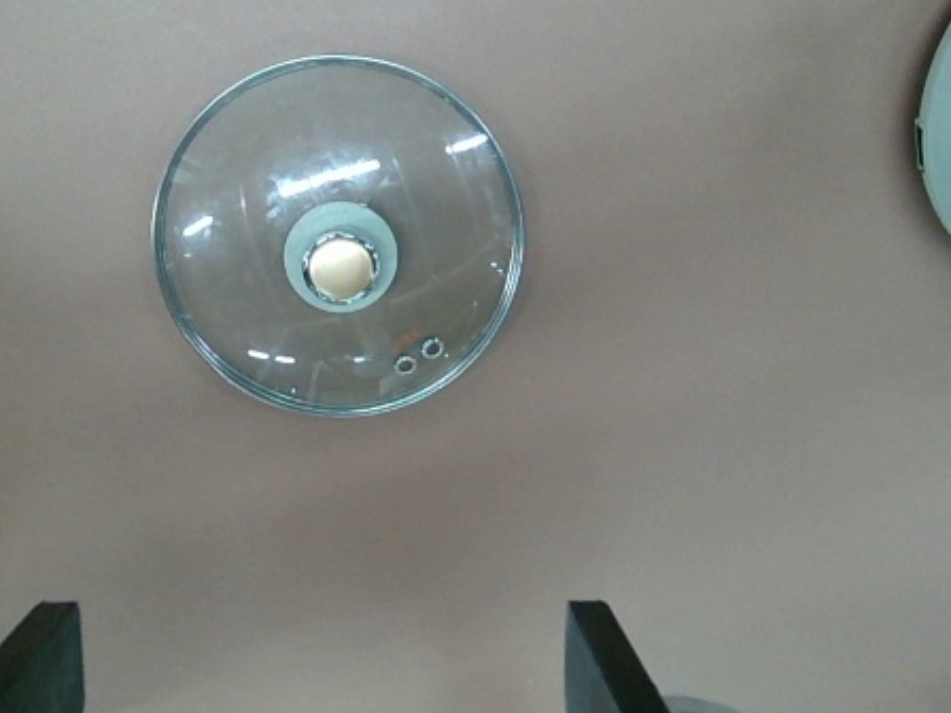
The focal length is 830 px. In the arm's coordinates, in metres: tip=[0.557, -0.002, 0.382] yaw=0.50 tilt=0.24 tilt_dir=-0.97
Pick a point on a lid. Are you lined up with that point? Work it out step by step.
Lid: pixel (340, 211)
Spot straight below the gripper: (345, 237)
Gap right in the picture ≈ -0.003 m
Gap up in the picture ≈ 0.009 m
Picture right, in the arm's axes = (cos(yaw), sin(yaw)) = (cos(0.50), sin(0.50)) = (0.878, 0.479)
Picture up, in the arm's axes = (-sin(yaw), cos(yaw)) = (-0.479, 0.878)
Move = gap right × picture right + gap up × picture up = -0.003 × (0.878, 0.479) + 0.009 × (-0.479, 0.878) = (-0.007, 0.006) m
Target = tip + move = (0.557, -0.002) + (-0.007, 0.006) = (0.550, 0.004) m
Length of the move = √((-0.007)² + 0.006²) = 0.009 m
Lined up (within 0.02 m)? 0.009 < 0.02, so yes
